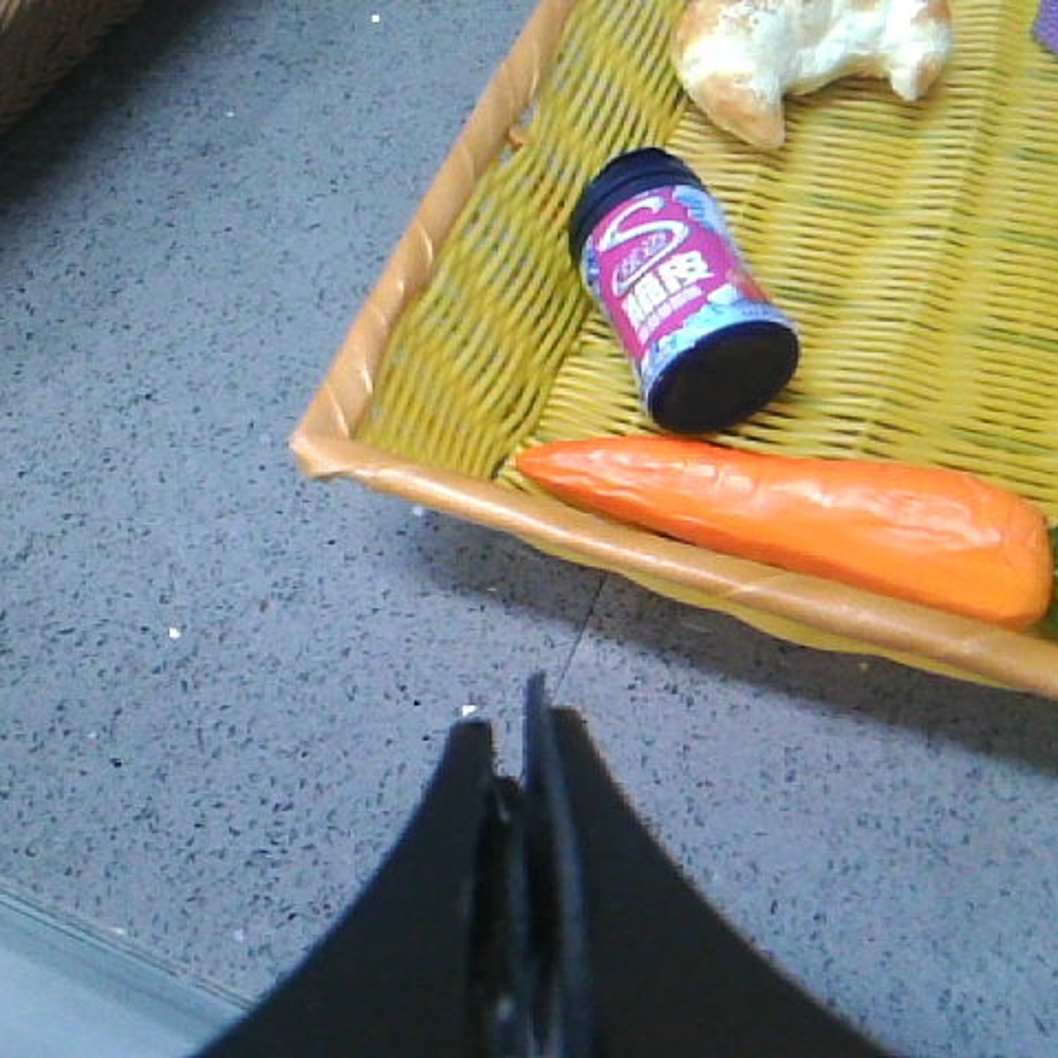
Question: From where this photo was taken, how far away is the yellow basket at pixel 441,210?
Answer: approximately 31.7 centimeters

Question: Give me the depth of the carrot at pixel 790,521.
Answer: approximately 28.4 centimeters

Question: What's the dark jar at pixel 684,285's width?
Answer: approximately 4.2 centimeters

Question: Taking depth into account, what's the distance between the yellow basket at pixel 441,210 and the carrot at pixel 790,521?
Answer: approximately 13.4 centimeters

